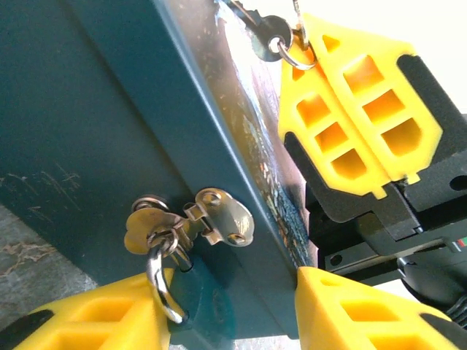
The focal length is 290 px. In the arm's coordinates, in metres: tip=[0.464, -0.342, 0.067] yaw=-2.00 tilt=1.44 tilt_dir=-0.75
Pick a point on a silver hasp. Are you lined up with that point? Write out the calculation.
Silver hasp: pixel (220, 219)
Going straight down, the gripper lands at: (233, 281)
Error right in the image ≈ -0.030 m
Error up in the image ≈ 0.003 m
Image right, in the arm's axes = (cos(yaw), sin(yaw)) = (cos(-2.00), sin(-2.00)) = (-0.416, -0.909)
Image up, in the arm's axes = (-sin(yaw), cos(yaw)) = (0.909, -0.416)
Move = error right * image right + error up * image up = -0.030 * (-0.416, -0.909) + 0.003 * (0.909, -0.416) = (0.015, 0.026) m
Goal = tip + move = (0.464, -0.342) + (0.015, 0.026) = (0.479, -0.316) m
Length of the move = sqrt(0.015^2 + 0.026^2) = 0.030 m
Lined up (within 0.02 m)? 0.030 >= 0.02, so no
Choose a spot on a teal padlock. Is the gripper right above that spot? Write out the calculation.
Teal padlock: pixel (208, 313)
Going straight down, the gripper lands at: (233, 281)
Error right in the image ≈ -0.004 m
Error up in the image ≈ -0.010 m
Image right, in the arm's axes = (cos(yaw), sin(yaw)) = (cos(-2.00), sin(-2.00)) = (-0.416, -0.909)
Image up, in the arm's axes = (-sin(yaw), cos(yaw)) = (0.909, -0.416)
Move = error right * image right + error up * image up = -0.004 * (-0.416, -0.909) + (-0.010) * (0.909, -0.416) = (-0.007, 0.008) m
Goal = tip + move = (0.464, -0.342) + (-0.007, 0.008) = (0.457, -0.334) m
Length of the move = sqrt((-0.007)^2 + 0.008^2) = 0.011 m
Lined up (within 0.02 m)? 0.011 < 0.02, so yes
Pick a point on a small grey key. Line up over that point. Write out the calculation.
Small grey key: pixel (268, 36)
Going straight down, the gripper lands at: (233, 281)
Error right in the image ≈ -0.047 m (measured parallel to the ground, though from here the point appears right of the landing spot)
Error up in the image ≈ 0.059 m
Image right, in the arm's axes = (cos(yaw), sin(yaw)) = (cos(-2.00), sin(-2.00)) = (-0.416, -0.909)
Image up, in the arm's axes = (-sin(yaw), cos(yaw)) = (0.909, -0.416)
Move = error right * image right + error up * image up = -0.047 * (-0.416, -0.909) + 0.059 * (0.909, -0.416) = (0.073, 0.018) m
Goal = tip + move = (0.464, -0.342) + (0.073, 0.018) = (0.537, -0.324) m
Length of the move = sqrt(0.073^2 + 0.018^2) = 0.075 m
Lined up already (within 0.02 m)? 0.075 >= 0.02, so no
